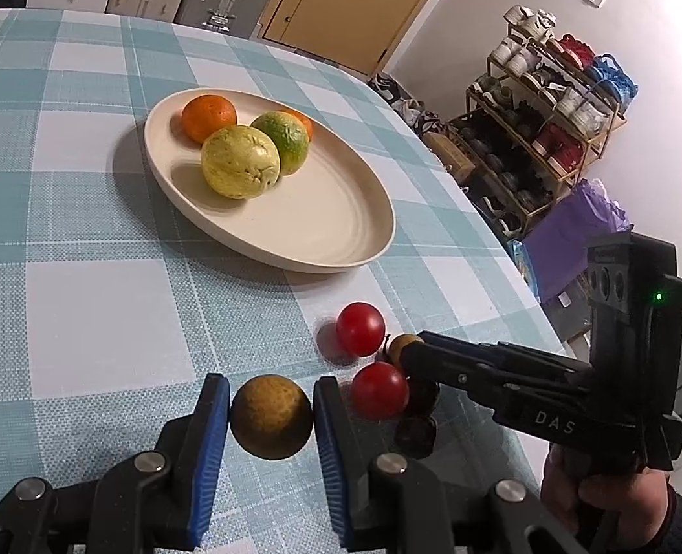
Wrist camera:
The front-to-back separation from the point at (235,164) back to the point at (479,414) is 5.2 centimeters.
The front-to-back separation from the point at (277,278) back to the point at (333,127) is 20.5 centimeters.
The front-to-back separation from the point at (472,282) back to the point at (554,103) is 104.9 centimeters.
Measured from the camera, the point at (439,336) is 25.4 centimeters away.
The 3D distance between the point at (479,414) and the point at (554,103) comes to 168.3 centimeters.
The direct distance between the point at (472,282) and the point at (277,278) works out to 23.5 centimeters.
